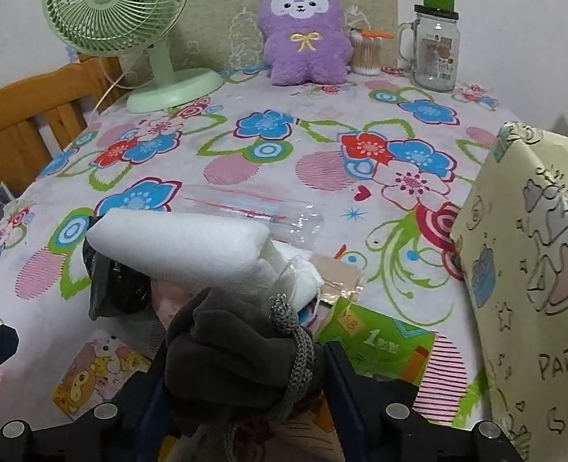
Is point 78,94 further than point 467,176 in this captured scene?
Yes

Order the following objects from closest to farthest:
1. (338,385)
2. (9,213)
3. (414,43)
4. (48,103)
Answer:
(338,385)
(9,213)
(414,43)
(48,103)

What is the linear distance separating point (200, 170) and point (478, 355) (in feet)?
0.887

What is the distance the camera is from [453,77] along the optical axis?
1.388 ft

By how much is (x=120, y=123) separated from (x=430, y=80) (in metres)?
0.488

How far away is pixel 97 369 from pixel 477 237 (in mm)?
213

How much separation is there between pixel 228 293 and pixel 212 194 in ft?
0.584

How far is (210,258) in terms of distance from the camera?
9.4 cm

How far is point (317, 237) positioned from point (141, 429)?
0.174 meters

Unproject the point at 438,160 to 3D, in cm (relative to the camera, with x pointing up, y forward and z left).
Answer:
(7.1, 28.7, -15.2)

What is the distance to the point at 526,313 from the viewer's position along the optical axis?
103 millimetres

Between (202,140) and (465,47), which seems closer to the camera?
(202,140)

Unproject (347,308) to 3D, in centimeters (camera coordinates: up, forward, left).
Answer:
(-3.5, 14.5, -3.0)

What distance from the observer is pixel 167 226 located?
0.100 metres

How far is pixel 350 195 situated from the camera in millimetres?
252

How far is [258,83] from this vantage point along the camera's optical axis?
490 millimetres

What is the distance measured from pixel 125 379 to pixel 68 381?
0.112 ft

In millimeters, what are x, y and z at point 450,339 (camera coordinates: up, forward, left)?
(-57, 156, -94)

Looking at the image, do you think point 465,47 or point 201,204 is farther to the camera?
point 465,47

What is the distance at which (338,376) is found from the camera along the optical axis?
0.092 m

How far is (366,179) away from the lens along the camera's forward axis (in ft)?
0.877

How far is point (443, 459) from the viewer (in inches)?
2.24

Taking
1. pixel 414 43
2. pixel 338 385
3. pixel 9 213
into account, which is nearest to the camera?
pixel 338 385
